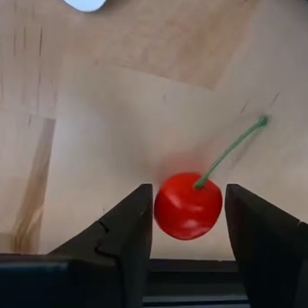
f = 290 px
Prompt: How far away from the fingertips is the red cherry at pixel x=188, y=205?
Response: 0.011 m

